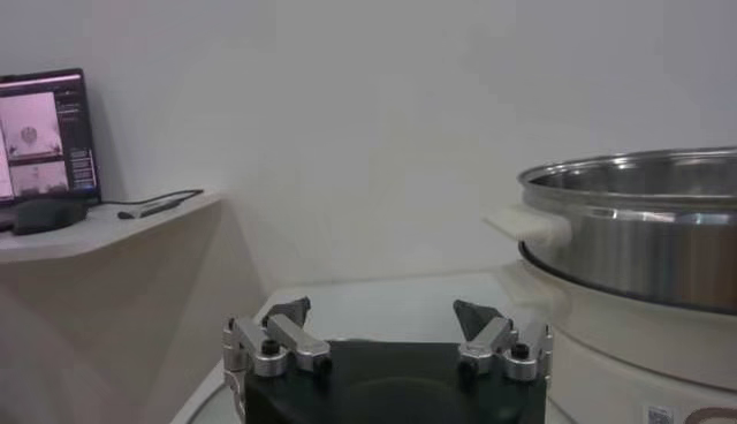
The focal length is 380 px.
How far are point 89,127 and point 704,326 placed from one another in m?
0.899

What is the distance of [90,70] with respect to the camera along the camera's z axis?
70.4 cm

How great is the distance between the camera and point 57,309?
2.688ft

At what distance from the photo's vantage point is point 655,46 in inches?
23.95

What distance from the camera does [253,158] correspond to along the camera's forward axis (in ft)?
2.330

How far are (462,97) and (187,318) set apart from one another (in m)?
0.706

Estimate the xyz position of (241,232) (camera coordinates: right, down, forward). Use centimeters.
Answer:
(-25.4, 3.6, 74.4)

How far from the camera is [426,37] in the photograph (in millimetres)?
641

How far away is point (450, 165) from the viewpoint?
68.0cm

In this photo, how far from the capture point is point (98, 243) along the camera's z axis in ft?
1.387

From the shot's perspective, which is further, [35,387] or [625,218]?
[35,387]

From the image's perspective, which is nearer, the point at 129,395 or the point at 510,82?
the point at 510,82

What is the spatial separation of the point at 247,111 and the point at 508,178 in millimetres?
489

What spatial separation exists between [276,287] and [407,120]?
0.413m

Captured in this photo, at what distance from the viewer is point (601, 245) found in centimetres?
25.6

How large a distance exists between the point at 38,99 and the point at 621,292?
0.931m

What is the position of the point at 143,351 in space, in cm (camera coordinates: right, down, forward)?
(-49.9, 30.4, 82.5)

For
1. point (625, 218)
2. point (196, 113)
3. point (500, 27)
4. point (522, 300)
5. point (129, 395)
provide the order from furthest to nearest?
point (129, 395) > point (196, 113) > point (500, 27) > point (522, 300) > point (625, 218)

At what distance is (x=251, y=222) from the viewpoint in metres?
0.739

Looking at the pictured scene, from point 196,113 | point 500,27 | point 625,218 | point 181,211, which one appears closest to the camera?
point 625,218

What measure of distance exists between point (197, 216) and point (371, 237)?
0.346m

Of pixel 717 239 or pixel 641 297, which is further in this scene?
pixel 641 297

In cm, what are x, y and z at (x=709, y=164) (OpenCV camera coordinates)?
(37.2, -5.4, 41.0)
